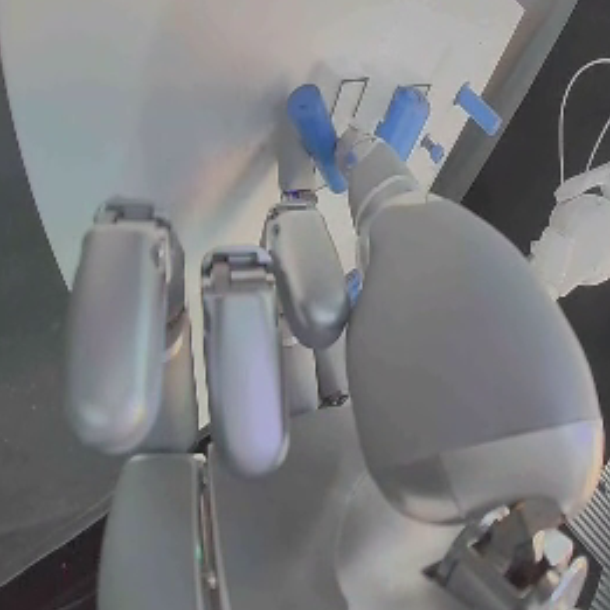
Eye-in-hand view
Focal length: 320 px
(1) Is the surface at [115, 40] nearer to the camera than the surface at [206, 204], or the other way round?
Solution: The surface at [115, 40] is in front.
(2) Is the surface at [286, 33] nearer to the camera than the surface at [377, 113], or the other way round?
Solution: The surface at [286, 33] is in front.
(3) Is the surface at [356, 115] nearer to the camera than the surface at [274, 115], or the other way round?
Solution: The surface at [274, 115] is in front.
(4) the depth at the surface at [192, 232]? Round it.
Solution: It's roughly 13 cm from the lens.
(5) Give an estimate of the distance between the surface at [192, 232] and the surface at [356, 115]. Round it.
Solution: I'd say 9 cm.
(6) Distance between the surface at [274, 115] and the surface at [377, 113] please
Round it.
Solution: Straight line: 7 cm.
